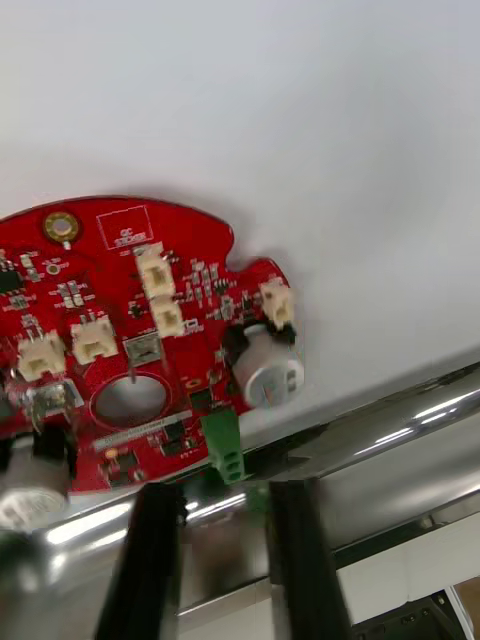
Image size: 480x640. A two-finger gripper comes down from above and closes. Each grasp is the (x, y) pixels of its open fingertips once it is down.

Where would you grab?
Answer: [[166, 450], [271, 428]]

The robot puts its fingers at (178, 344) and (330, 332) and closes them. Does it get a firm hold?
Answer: Yes

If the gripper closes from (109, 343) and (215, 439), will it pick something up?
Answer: No

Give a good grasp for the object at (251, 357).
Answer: [[180, 353], [328, 324]]

